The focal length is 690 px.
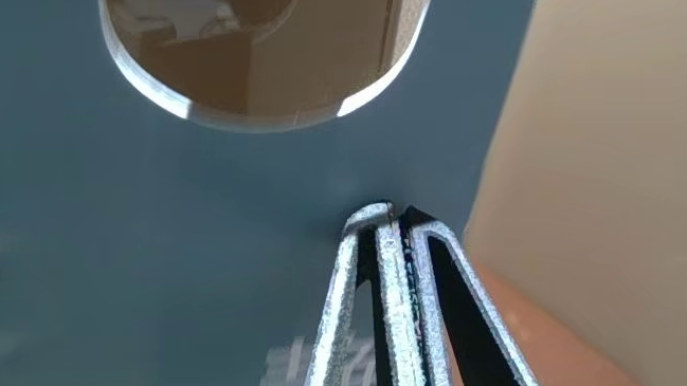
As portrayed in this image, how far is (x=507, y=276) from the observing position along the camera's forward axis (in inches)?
42.39

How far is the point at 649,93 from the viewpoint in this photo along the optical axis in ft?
2.784

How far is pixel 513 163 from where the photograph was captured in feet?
3.473

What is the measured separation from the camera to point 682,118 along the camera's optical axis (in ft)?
2.672

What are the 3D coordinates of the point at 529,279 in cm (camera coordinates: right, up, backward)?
(28.4, -13.5, -103.7)

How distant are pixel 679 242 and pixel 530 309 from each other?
9.78 inches

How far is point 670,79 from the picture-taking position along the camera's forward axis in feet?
2.701

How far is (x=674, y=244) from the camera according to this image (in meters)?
0.825

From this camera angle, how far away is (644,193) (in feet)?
2.829

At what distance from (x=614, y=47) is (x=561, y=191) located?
0.679 feet

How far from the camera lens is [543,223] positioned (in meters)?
1.010

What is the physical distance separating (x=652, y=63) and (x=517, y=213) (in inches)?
11.92

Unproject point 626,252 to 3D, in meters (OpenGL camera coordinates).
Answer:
(0.368, -0.079, -0.887)

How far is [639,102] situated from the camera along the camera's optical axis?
861 millimetres

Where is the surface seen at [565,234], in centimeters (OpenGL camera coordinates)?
(31.6, -6.2, -97.4)
